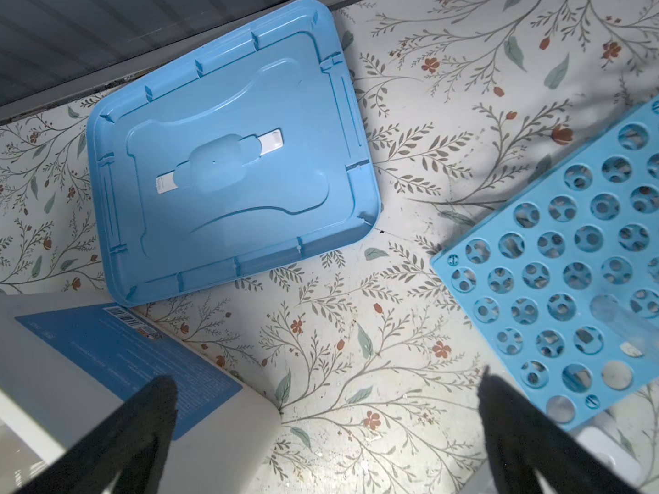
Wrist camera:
If a spotlight crossed the photo starting at the left edge, would it light the blue lid near column 227, row 162 before or after lighting the centre?

Before

From the middle of the image, which direction, right or left, should a sideways sweep go so that it meets the blue rack near column 617, row 214 on its way to the border?

Right

